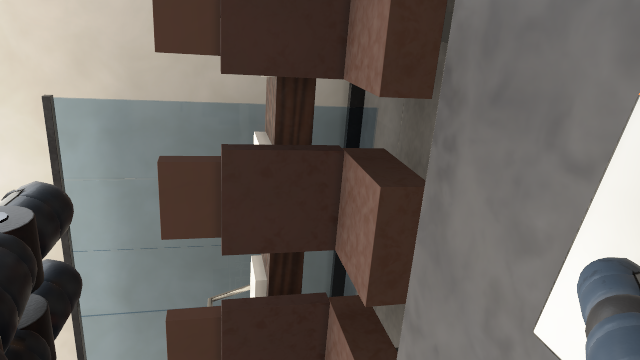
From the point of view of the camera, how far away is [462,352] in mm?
249

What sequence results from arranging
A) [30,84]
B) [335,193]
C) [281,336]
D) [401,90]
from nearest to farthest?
1. [401,90]
2. [335,193]
3. [281,336]
4. [30,84]

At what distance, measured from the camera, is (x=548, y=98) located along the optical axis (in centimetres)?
18.4

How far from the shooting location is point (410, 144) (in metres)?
2.262

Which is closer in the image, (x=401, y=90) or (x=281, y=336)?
(x=401, y=90)

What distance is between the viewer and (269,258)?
6.998 feet

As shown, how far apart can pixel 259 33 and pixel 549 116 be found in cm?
154.6

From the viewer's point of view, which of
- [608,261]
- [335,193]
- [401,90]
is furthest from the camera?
[335,193]

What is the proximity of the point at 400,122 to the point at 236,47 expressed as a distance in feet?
3.539

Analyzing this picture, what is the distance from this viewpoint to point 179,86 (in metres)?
2.700

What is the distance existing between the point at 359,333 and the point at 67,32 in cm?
223.2

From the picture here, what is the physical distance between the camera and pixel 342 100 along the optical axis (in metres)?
2.962

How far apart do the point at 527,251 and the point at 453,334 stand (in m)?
0.086

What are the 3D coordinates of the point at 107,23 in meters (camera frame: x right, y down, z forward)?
(-1.196, -0.881, 2.498)

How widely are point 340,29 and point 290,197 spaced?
0.669m

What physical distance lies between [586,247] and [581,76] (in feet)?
0.216

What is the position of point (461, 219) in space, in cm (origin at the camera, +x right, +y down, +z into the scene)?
(7.9, 2.2, 24.8)

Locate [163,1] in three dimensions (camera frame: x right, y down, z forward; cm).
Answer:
(-54.3, -62.0, 154.1)

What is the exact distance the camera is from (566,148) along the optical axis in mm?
175

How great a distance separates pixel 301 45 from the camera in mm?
1658

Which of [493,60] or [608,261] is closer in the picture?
[608,261]

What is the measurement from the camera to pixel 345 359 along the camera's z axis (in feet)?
5.739

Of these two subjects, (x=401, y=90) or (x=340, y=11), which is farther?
(x=340, y=11)
